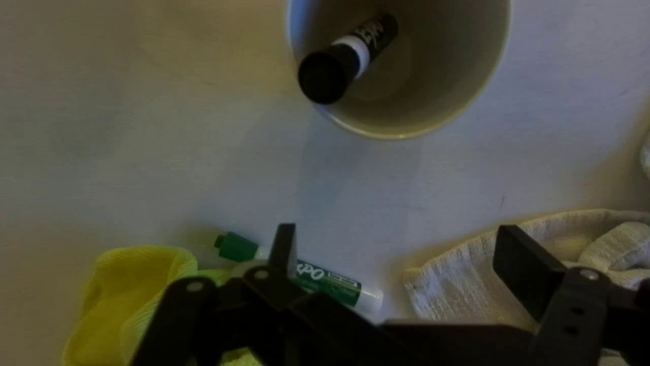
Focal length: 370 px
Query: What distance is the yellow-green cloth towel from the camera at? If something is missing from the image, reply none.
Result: 0.239 metres
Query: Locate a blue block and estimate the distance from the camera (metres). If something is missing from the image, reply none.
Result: none
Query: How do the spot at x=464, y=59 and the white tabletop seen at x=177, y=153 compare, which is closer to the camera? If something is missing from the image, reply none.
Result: the spot at x=464, y=59
